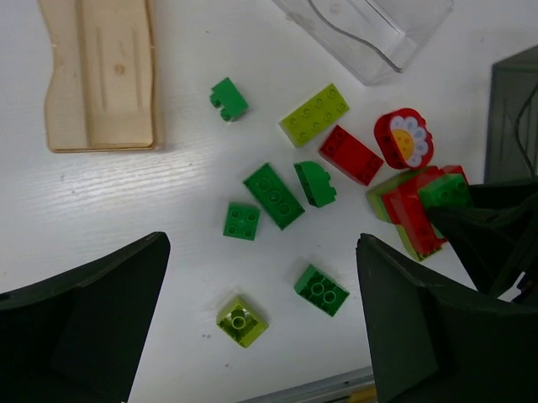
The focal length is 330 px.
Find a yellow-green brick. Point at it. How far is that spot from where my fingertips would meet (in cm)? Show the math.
Where the fingertips would meet: pixel (255, 241), depth ≈ 14.9 cm
Yellow-green brick: pixel (328, 107), depth ≈ 32.1 cm
Ahead = object depth - fingertip depth = 32.1 - 14.9 = 17.2 cm
Right of the fingertips ≈ 6.4 cm
Down from the fingertips ≈ -11.2 cm
Distance = √(ahead² + right² + down²) = √(17.2² + 6.4² + (-11.2)²) = 21.5 cm
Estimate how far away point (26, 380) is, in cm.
7.0
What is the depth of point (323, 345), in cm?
36.7
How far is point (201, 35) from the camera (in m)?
0.315
